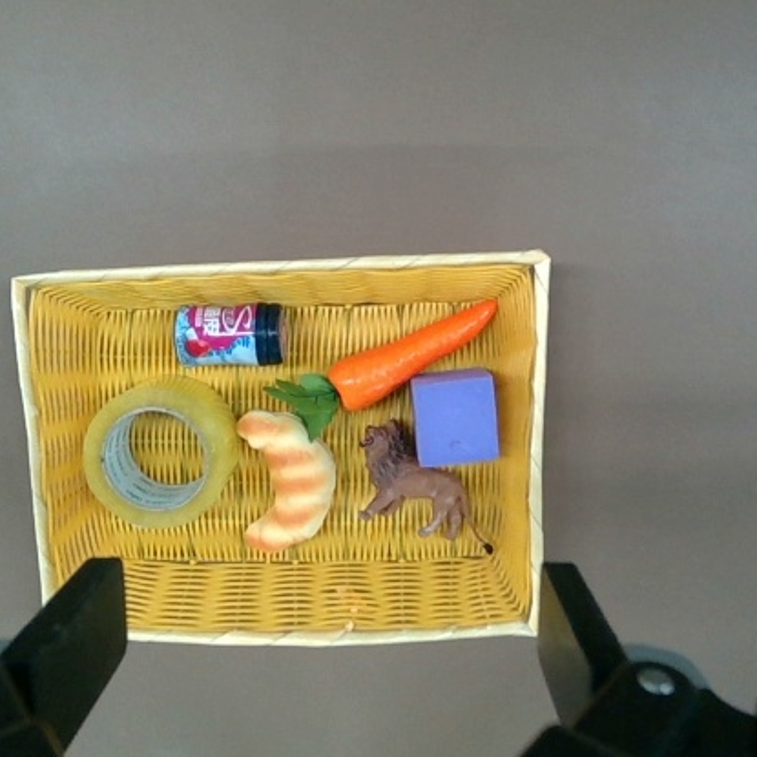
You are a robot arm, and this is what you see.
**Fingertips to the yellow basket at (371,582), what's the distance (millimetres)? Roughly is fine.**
436

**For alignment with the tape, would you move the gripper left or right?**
left

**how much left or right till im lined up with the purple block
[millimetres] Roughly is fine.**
right by 66

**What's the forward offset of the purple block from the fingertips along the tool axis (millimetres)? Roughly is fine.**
349

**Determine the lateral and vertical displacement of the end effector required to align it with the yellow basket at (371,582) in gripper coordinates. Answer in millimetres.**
right by 3 and down by 198

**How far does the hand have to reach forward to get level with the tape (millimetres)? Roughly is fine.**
374

